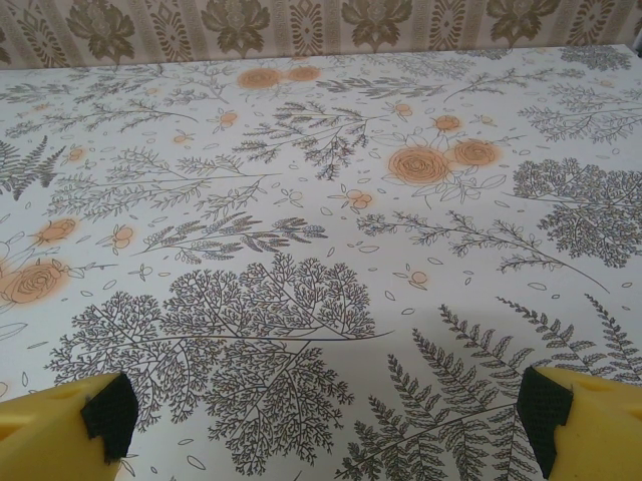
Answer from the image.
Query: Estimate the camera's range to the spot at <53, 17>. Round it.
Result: About 40 cm
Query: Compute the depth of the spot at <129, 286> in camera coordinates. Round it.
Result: About 21 cm
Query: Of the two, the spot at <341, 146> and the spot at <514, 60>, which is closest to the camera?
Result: The spot at <341, 146>
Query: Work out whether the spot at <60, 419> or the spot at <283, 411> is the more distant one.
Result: The spot at <283, 411>
